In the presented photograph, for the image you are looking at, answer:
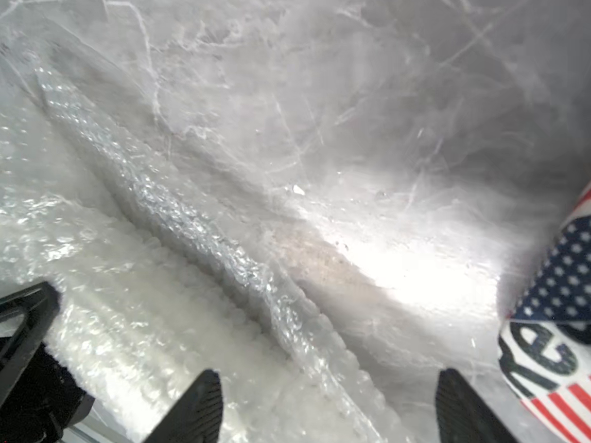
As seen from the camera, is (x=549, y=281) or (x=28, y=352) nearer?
(x=549, y=281)

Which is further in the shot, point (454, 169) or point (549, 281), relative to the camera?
point (454, 169)

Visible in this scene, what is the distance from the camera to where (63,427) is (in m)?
0.249

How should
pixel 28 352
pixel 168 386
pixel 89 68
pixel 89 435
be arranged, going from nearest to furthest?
pixel 168 386 → pixel 28 352 → pixel 89 68 → pixel 89 435

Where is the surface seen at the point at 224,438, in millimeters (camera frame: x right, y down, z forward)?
(-27, 78, 143)

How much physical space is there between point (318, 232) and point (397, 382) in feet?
0.258

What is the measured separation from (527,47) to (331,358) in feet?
0.490

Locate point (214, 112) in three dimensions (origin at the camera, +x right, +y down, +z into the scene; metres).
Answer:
(-0.041, -0.053, 0.179)

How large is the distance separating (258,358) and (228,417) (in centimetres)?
3.2

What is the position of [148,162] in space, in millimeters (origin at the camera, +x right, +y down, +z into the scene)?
(-87, -34, 211)

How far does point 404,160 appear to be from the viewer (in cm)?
13.9

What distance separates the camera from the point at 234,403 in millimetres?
153

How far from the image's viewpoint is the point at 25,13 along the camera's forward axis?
23.1cm

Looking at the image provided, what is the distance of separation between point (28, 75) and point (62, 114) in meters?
0.042

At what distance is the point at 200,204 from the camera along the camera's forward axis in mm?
200

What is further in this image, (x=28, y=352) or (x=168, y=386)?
(x=28, y=352)

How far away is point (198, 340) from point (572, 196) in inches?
6.54

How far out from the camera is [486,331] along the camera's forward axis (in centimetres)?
14.5

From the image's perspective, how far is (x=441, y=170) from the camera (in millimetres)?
134

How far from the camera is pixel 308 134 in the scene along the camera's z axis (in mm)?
157

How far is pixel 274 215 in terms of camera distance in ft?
0.590

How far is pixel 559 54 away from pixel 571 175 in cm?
3.8

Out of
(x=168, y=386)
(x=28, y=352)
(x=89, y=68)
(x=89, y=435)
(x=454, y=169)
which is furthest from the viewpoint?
(x=89, y=435)
